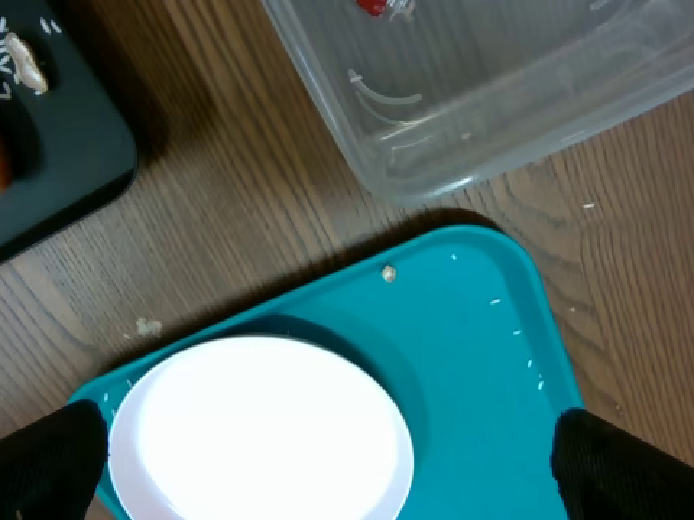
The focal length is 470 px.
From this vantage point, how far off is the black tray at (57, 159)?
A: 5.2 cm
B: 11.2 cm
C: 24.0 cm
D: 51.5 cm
C
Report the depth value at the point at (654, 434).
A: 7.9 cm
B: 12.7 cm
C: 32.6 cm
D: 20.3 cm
C
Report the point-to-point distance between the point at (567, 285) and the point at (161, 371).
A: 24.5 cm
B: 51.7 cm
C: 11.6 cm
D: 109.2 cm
A
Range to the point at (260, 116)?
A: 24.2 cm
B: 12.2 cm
A
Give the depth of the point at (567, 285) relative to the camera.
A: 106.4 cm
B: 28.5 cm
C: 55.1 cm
B
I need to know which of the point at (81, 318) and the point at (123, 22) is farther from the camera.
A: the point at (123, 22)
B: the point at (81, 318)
B
